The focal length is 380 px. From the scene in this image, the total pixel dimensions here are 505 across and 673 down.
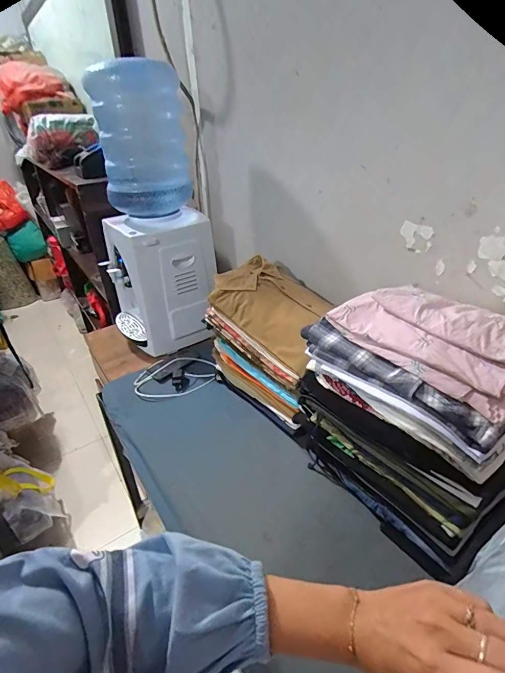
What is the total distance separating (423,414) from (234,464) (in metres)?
0.57

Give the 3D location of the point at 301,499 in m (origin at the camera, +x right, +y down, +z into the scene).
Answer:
(0.107, 0.356, 0.832)

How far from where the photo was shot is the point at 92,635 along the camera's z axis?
280 millimetres

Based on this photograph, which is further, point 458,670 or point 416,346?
point 416,346

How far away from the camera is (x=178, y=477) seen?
99.5 cm

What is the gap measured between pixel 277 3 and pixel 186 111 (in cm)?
42.4

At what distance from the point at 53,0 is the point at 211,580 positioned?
90.92 inches

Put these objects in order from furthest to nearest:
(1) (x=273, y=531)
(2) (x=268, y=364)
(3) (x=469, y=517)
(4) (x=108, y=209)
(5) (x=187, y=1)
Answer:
(4) (x=108, y=209) → (5) (x=187, y=1) → (2) (x=268, y=364) → (1) (x=273, y=531) → (3) (x=469, y=517)

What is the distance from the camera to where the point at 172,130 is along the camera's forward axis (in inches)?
45.63

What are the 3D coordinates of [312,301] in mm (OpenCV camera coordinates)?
(143, -84, 912)

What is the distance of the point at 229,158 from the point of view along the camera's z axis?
4.342ft

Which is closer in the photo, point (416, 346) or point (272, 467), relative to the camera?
point (416, 346)

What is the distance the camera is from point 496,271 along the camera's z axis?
0.67 m

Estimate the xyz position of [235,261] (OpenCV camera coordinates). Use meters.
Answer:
(-0.064, -0.289, 1.469)

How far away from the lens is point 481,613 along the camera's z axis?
24.9 centimetres

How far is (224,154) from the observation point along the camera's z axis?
131.9 centimetres

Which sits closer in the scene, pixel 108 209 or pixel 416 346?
pixel 416 346

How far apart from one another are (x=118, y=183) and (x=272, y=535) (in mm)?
1066

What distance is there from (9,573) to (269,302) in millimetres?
762

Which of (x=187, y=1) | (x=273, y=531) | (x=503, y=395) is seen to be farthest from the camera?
(x=187, y=1)

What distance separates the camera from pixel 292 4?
939mm

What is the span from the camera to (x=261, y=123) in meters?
1.16

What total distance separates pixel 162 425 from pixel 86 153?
1.06 m
